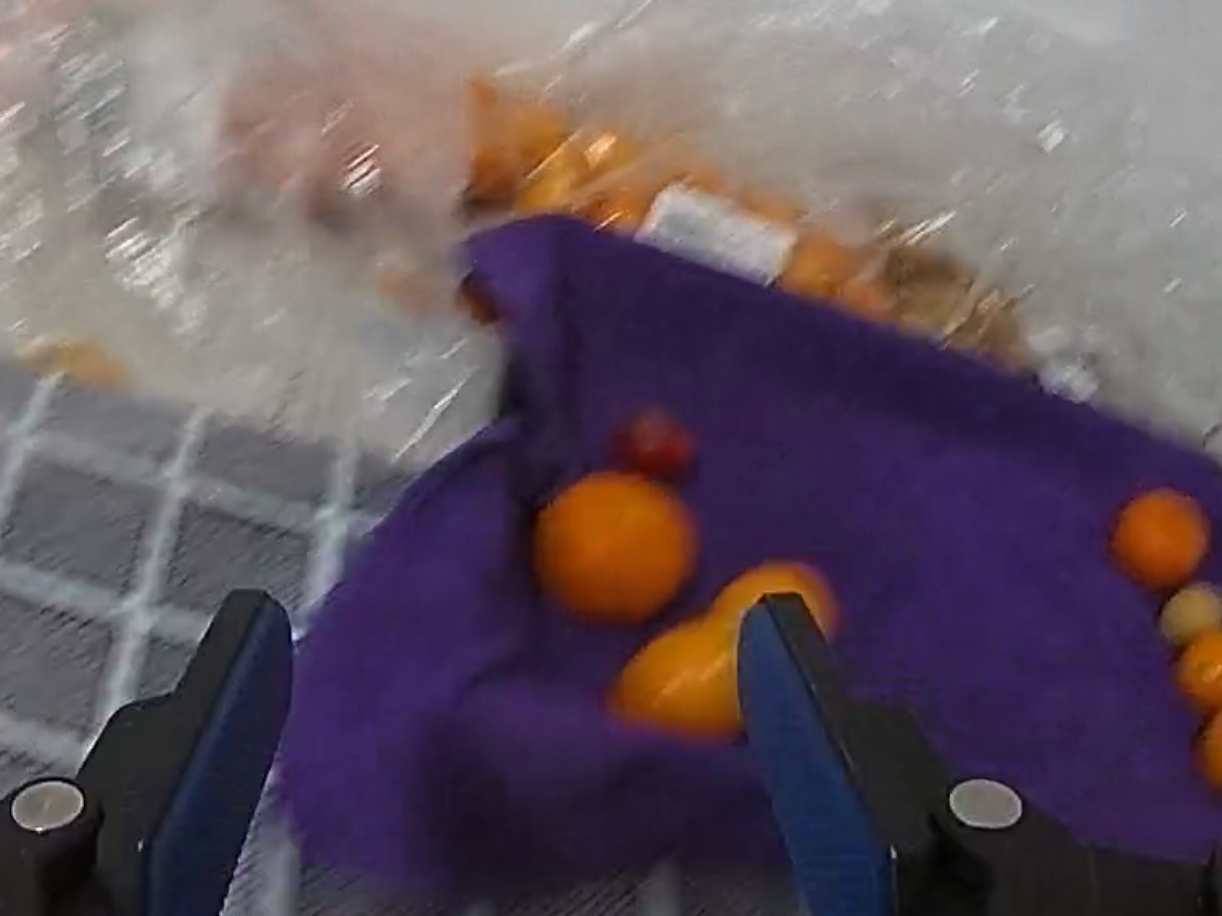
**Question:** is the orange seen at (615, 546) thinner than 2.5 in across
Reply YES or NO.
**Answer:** YES.

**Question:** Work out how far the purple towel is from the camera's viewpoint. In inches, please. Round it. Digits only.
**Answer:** 7

